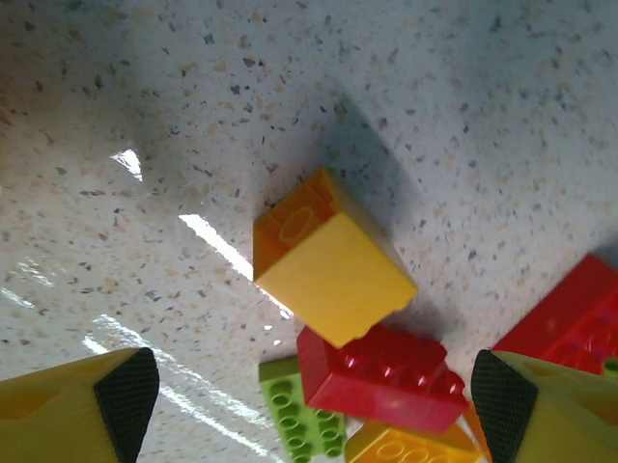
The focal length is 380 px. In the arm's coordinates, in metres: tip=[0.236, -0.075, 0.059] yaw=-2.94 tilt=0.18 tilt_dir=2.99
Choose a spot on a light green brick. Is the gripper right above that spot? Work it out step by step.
Light green brick: pixel (295, 424)
Going straight down, the gripper lands at: (303, 316)
Error right in the image ≈ -0.002 m
Error up in the image ≈ -0.080 m
Image right, in the arm's axes = (cos(yaw), sin(yaw)) = (cos(-2.94), sin(-2.94)) = (-0.980, -0.200)
Image up, in the arm's axes = (-sin(yaw), cos(yaw)) = (0.200, -0.980)
Move = error right * image right + error up * image up = -0.002 * (-0.980, -0.200) + (-0.080) * (0.200, -0.980) = (-0.014, 0.079) m
New position = tip + move = (0.236, -0.075) + (-0.014, 0.079) = (0.222, 0.004) m
Length of the move = sqrt((-0.014)^2 + 0.079^2) = 0.080 m
Lined up (within 0.02 m)? 0.080 >= 0.02, so no
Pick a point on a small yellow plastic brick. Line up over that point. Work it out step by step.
Small yellow plastic brick: pixel (328, 275)
Going straight down, the gripper lands at: (303, 316)
Error right in the image ≈ 0.008 m
Error up in the image ≈ 0.015 m
Image right, in the arm's axes = (cos(yaw), sin(yaw)) = (cos(-2.94), sin(-2.94)) = (-0.980, -0.200)
Image up, in the arm's axes = (-sin(yaw), cos(yaw)) = (0.200, -0.980)
Move = error right * image right + error up * image up = 0.008 * (-0.980, -0.200) + 0.015 * (0.200, -0.980) = (-0.005, -0.016) m
New position = tip + move = (0.236, -0.075) + (-0.005, -0.016) = (0.231, -0.091) m
Length of the move = sqrt((-0.005)^2 + (-0.016)^2) = 0.017 m
Lined up already (within 0.02 m)? 0.017 < 0.02, so yes
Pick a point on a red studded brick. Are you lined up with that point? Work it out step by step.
Red studded brick: pixel (381, 377)
Going straight down, the gripper lands at: (303, 316)
Error right in the image ≈ 0.028 m
Error up in the image ≈ -0.035 m
Image right, in the arm's axes = (cos(yaw), sin(yaw)) = (cos(-2.94), sin(-2.94)) = (-0.980, -0.200)
Image up, in the arm's axes = (-sin(yaw), cos(yaw)) = (0.200, -0.980)
Move = error right * image right + error up * image up = 0.028 * (-0.980, -0.200) + (-0.035) * (0.200, -0.980) = (-0.034, 0.029) m
New position = tip + move = (0.236, -0.075) + (-0.034, 0.029) = (0.202, -0.046) m
Length of the move = sqrt((-0.034)^2 + 0.029^2) = 0.045 m
Lined up (within 0.02 m)? 0.045 >= 0.02, so no
